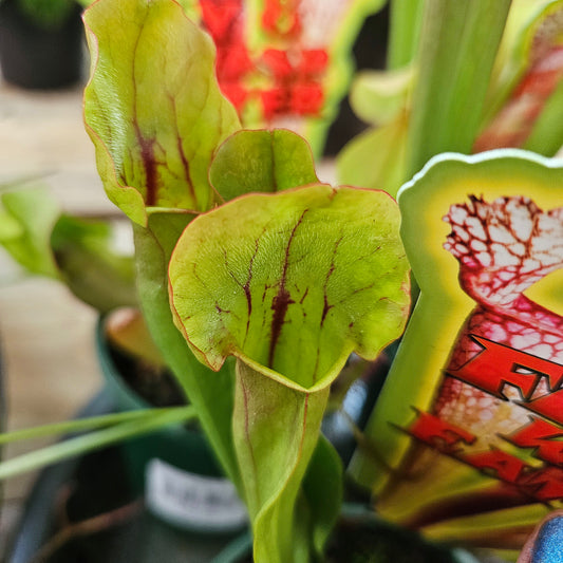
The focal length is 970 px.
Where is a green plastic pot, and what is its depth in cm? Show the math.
Pixel: (172, 465)
Opposite edges: (96, 330), (223, 532)
Size in pixels = √((223 - 96)² + (532 - 330)²) = 239 px
Physical size ≈ 9.2 cm
Depth = focal length · physical size / size in pixels = 970 · 9.2 / 239 = 37.3 cm
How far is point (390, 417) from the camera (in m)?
0.27
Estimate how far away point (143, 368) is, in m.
0.40
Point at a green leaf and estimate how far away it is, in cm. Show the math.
Pixel: (289, 327)
Opposite edges: (261, 559), (305, 188)
Size in pixels = √((305 - 261)² + (559 - 188)²) = 374 px
Physical size ≈ 9.0 cm
Depth = focal length · physical size / size in pixels = 970 · 9.0 / 374 = 23.3 cm
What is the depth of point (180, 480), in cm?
37.1
